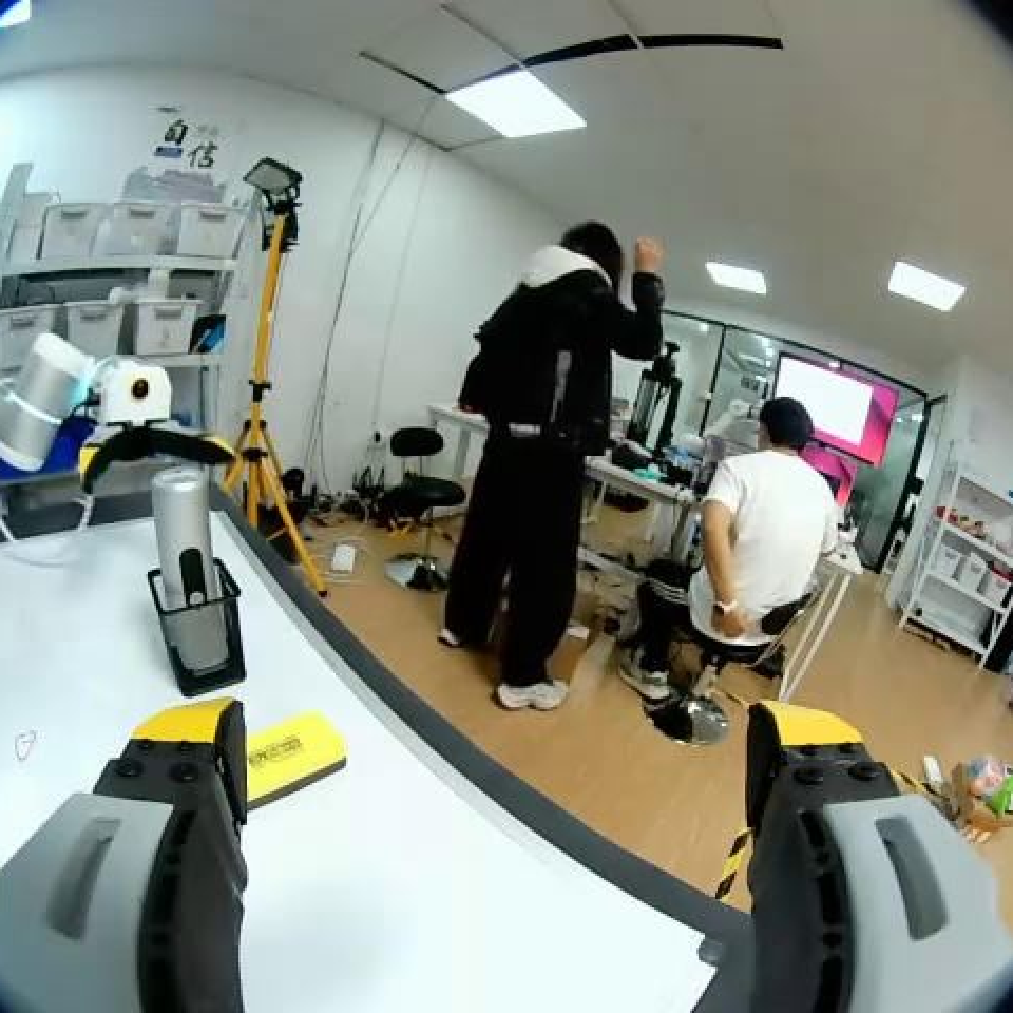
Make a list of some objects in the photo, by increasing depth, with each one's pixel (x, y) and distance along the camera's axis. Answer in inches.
yellow whiteboard eraser: [283, 758], 10.5 in
black mesh pen holder: [203, 642], 12.2 in
white storage bin: [205, 228], 49.4 in
white storage bin: [163, 326], 50.9 in
black swivel chair: [691, 716], 57.7 in
yellow tripod: [256, 454], 66.9 in
black swivel chair: [418, 494], 78.4 in

